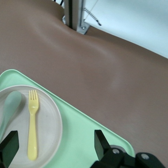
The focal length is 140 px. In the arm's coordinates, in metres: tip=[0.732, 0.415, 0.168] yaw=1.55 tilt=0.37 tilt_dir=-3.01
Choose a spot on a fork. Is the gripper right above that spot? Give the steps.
Fork: pixel (33, 124)
Spot straight below the gripper: (64, 126)
Error right in the image ~ -0.074 m
Error up in the image ~ 0.005 m
Image right, in the arm's axes = (cos(yaw), sin(yaw)) = (cos(1.55), sin(1.55)) = (0.021, 1.000)
Image up, in the arm's axes = (-sin(yaw), cos(yaw)) = (-1.000, 0.021)
Move = error right * image right + error up * image up = -0.074 * (0.021, 1.000) + 0.005 * (-1.000, 0.021) = (-0.007, -0.074) m
Goal = tip + move = (0.732, 0.415) + (-0.007, -0.074) = (0.725, 0.341) m
Distance to move = sqrt((-0.007)**2 + (-0.074)**2) = 0.074 m
Lined up (within 0.02 m)? 0.074 >= 0.02, so no
